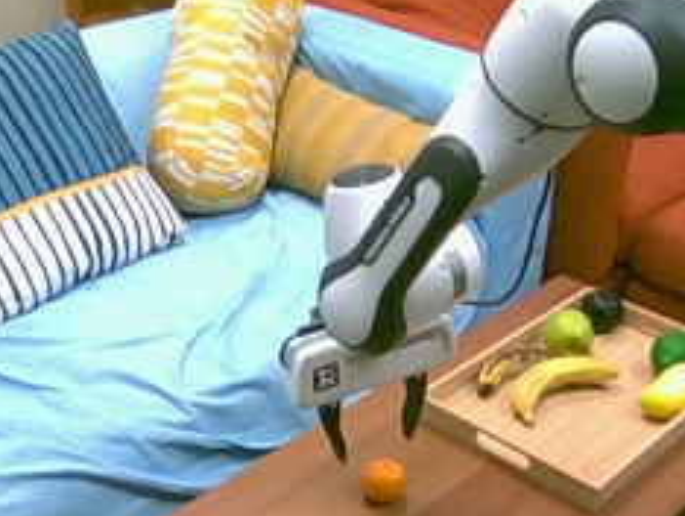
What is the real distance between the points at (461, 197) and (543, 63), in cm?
13.0
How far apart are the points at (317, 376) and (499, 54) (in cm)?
44.8
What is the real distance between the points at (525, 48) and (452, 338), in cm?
46.1
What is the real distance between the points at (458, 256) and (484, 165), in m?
0.18
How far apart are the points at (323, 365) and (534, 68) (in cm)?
45.5
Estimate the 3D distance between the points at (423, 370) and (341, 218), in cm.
23.7
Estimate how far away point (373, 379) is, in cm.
129.3
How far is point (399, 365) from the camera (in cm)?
129.8
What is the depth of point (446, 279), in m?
1.11
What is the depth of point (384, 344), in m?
1.09
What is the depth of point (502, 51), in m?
0.91
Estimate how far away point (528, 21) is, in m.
0.88
